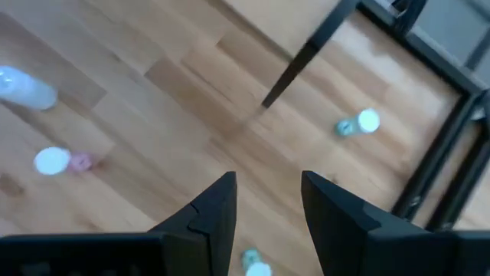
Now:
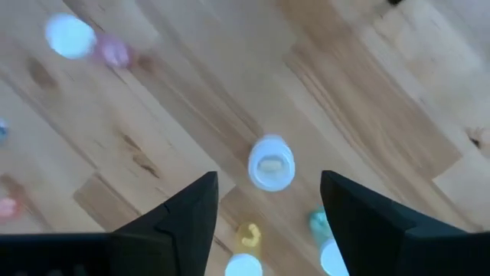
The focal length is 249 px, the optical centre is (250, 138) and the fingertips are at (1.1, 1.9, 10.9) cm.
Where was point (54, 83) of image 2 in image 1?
[22, 191]
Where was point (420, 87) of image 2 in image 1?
[294, 153]
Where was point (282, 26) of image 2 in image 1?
[200, 127]
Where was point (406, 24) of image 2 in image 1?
[276, 118]
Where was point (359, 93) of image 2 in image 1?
[257, 161]
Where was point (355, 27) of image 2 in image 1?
[247, 122]
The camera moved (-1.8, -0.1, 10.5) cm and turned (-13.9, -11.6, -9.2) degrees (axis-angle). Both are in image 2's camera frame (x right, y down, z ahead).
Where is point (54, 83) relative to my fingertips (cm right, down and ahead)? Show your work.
Same point in image 1: (22, 191)
Lens distortion: small
With the camera's turn undone = (22, 191) rotated by (13.9, 11.6, 9.2) degrees = (102, 99)
Parallax in x = 102 − 54 = 48 px
Pixels from centre = 102 − 250 = -148 px
Depth = (focal length × move right − pixels from centre × move ahead) ÷ parallax = (249 × (-1.8) − (-148) × 10.5) ÷ 48 = (-448.2 − (-1554)) ÷ 48 = 1105.8 ÷ 48 = 23.0 cm
Right of the camera ≈ -18.4 cm
Down from the camera ≈ -5.2 cm
From the fingertips = (right, down, depth) − fingertips = (-18.4, -5.2, 23.0) − (1.1, 1.9, 10.9) = (-19.5, -7.1, 12.1) cm
Between the fingers? no
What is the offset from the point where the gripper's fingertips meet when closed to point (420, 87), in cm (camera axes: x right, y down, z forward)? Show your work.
Same point in image 1: (294, 153)
Lens distortion: small
With the camera's turn undone = (294, 153) rotated by (13.9, 11.6, 9.2) degrees = (351, 103)
Parallax in x = 351 − 420 = -69 px
Pixels from centre = 351 − 250 = 101 px
Depth = (focal length × move right − pixels from centre × move ahead) ÷ parallax = (249 × (-1.8) − 101 × 10.5) ÷ (-69) = (-448.2 − 1060.5) ÷ (-69) = -1508.7 ÷ (-69) = 21.9 cm
Right of the camera ≈ 15.2 cm
Down from the camera ≈ -4.5 cm
From the fingertips = (right, down, depth) − fingertips = (15.2, -4.5, 21.9) − (1.1, 1.9, 10.9) = (14.1, -6.4, 11.0) cm
Between the fingers? no
